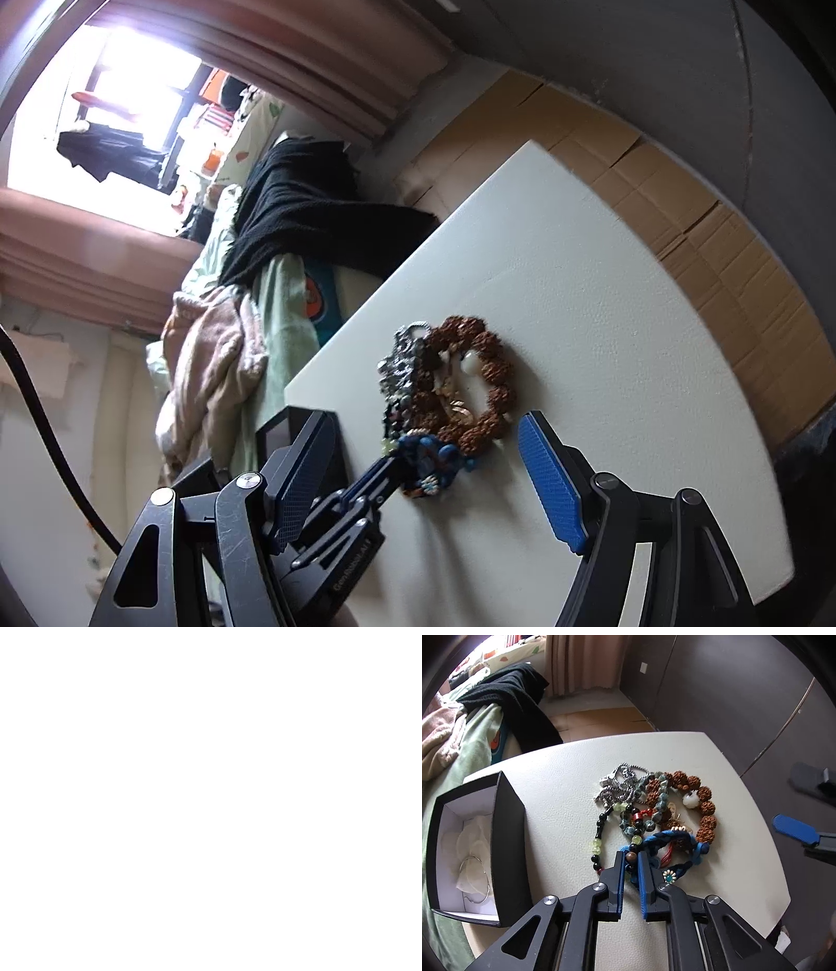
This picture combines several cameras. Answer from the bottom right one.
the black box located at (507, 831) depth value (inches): 3.8
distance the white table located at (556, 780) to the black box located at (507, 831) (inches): 3.4
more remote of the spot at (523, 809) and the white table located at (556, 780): white table located at (556, 780)
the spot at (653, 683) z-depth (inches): 30.8
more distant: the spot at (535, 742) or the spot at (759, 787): spot at (535, 742)
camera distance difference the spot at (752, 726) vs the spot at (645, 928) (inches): 10.4
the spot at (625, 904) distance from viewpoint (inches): 4.8
